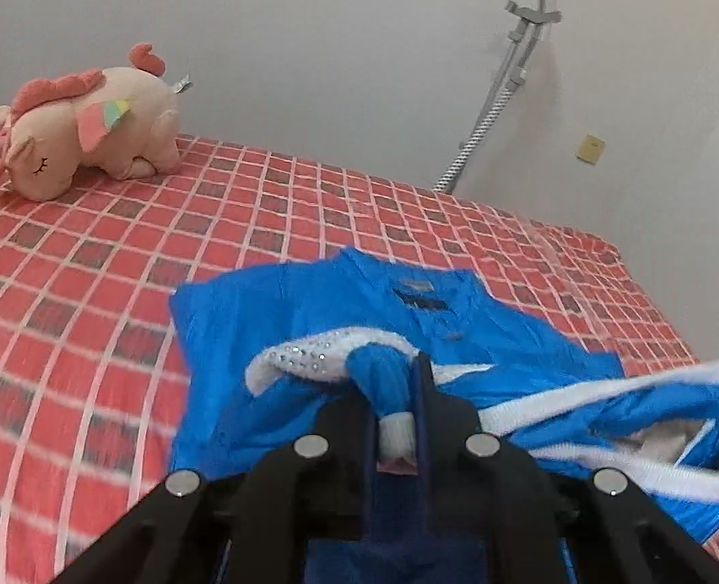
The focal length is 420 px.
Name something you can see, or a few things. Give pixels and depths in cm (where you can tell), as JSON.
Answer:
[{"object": "pink plush unicorn", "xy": [88, 128], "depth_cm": 39.8}, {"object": "bed", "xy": [21, 310]}, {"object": "garment steamer", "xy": [501, 87], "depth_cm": 86.5}]

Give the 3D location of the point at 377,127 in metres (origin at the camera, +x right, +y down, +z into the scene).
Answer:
(0.045, -0.447, 1.071)

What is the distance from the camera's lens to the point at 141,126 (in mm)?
472

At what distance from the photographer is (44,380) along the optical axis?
0.846 feet

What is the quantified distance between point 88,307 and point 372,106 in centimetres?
91.5

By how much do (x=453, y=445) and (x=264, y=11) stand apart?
1.093m

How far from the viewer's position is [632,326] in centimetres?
62.9

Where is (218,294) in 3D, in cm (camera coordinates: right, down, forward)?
(-12.5, 0.3, 35.4)

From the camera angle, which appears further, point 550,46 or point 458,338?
point 550,46

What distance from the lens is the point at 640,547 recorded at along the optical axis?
0.163 feet

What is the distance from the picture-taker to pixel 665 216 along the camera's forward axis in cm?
134.2

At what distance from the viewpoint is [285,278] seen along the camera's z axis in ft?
1.370

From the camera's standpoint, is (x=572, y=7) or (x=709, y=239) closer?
(x=572, y=7)

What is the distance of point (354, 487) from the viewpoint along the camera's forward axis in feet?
0.243

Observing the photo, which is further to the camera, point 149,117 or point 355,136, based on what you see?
point 355,136

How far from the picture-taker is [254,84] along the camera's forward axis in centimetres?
97.0

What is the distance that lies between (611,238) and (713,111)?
2.287 feet

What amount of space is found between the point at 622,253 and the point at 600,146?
1.711 feet
